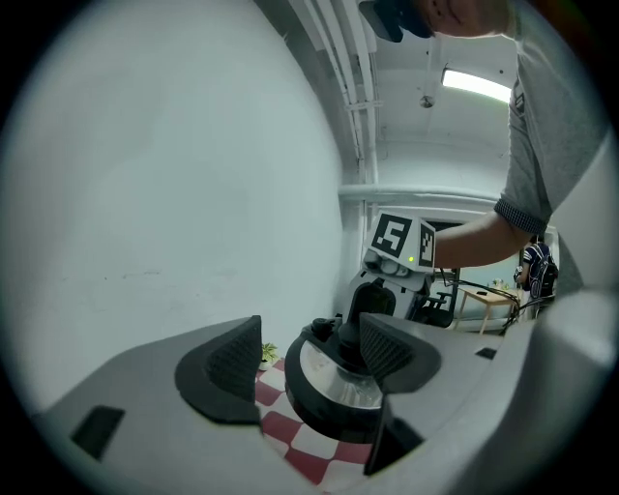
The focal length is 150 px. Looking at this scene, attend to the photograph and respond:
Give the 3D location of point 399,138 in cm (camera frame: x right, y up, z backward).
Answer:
(148.9, 176.0, -185.3)

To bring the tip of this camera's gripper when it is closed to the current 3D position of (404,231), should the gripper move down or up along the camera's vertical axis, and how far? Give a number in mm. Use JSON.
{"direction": "up", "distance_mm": 71}

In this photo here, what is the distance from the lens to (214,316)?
418 mm

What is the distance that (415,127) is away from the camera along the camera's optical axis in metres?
1.677

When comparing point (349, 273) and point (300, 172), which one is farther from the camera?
point (349, 273)

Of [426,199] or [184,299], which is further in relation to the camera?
[426,199]

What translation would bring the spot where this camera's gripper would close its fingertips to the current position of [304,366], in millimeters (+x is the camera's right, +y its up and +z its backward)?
(-15, -113, -55)

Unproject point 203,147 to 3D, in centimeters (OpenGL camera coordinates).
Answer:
(-32.9, 30.5, -34.2)

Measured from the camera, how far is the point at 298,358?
182 millimetres

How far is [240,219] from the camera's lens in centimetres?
52.1

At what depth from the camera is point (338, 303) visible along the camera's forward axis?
2.290 metres

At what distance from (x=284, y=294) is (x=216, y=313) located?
1.464 ft

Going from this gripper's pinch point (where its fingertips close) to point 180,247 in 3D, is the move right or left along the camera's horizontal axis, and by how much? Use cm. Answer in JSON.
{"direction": "left", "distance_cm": 36.3}

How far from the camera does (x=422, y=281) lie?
0.156 metres

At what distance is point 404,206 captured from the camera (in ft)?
6.452

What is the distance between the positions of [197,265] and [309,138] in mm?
1165

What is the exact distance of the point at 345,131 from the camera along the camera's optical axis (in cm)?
203.7

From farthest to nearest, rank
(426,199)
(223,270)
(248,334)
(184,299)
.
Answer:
(426,199) > (223,270) > (184,299) > (248,334)

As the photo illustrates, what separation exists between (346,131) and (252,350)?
9.419 feet

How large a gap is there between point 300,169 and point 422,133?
8.289 ft

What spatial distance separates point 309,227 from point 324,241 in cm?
39.4

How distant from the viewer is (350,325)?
0.209 metres

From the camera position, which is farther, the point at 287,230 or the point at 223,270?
the point at 287,230

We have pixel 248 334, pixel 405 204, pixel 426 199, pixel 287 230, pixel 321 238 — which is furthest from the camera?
pixel 405 204

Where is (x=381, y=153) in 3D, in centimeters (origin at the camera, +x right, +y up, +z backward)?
(113.8, 145.8, -194.2)

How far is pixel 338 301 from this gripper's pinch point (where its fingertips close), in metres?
2.399

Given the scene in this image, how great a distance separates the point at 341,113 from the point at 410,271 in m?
2.646
